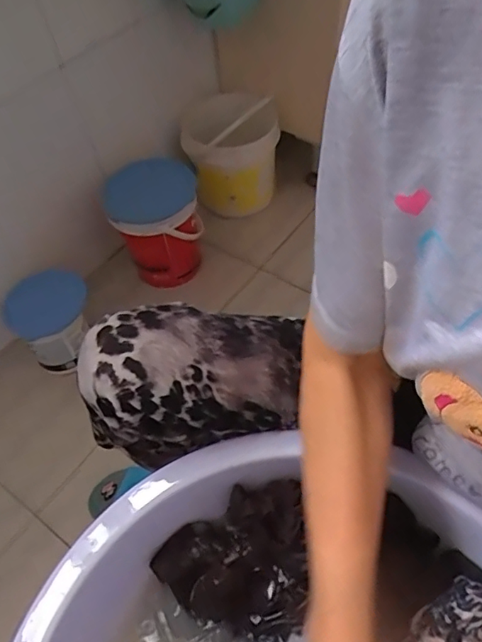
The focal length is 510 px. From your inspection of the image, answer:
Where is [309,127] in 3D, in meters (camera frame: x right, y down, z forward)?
(0.150, -0.425, 1.121)

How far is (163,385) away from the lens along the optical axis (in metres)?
0.406

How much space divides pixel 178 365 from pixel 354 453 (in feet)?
0.494

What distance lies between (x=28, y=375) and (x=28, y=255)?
0.764 ft

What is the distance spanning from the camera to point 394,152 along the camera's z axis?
0.240 meters

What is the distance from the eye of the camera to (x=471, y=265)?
236 mm

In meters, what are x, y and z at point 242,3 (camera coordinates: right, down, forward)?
(0.003, -0.528, 0.852)

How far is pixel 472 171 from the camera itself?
216mm

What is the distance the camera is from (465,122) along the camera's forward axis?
210 mm

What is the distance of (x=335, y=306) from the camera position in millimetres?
337

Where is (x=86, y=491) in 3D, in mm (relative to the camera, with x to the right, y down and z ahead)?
(-247, 273, 818)

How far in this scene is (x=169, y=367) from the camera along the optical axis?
0.407 meters

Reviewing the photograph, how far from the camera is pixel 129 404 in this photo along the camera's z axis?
0.408m

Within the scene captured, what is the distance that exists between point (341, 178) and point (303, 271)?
777 mm

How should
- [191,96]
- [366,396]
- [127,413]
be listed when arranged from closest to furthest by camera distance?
[366,396] → [127,413] → [191,96]

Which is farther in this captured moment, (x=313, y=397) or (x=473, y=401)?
(x=313, y=397)

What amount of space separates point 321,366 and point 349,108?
176mm

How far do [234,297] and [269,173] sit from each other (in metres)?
0.311

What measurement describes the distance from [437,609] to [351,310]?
24.5 cm

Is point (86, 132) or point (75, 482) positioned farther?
point (86, 132)

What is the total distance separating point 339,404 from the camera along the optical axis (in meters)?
0.354

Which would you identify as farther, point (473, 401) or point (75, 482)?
point (75, 482)

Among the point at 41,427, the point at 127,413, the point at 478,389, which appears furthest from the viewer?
the point at 41,427
